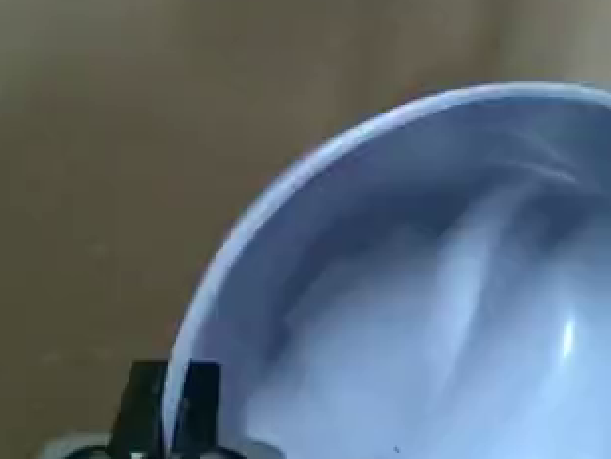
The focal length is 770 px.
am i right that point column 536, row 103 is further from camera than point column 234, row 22 No
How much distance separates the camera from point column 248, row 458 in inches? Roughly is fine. From the lens, point column 248, row 458 is about 5 inches away.
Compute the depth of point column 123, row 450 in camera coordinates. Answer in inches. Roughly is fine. Looking through the camera, point column 123, row 450 is about 5 inches away.
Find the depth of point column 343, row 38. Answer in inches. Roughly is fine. The camera is separated from point column 343, row 38 by 7 inches.
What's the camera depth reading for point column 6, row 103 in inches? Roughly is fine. The camera sees point column 6, row 103 at a depth of 7 inches.
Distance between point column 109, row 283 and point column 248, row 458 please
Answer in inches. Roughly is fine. Point column 248, row 458 lies at a distance from point column 109, row 283 of about 3 inches.
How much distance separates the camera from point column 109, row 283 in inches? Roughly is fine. From the viewpoint of this photo, point column 109, row 283 is 7 inches away.
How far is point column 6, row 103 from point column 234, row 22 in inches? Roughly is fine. The 3D distance between point column 6, row 103 and point column 234, row 22 comes to 2 inches.
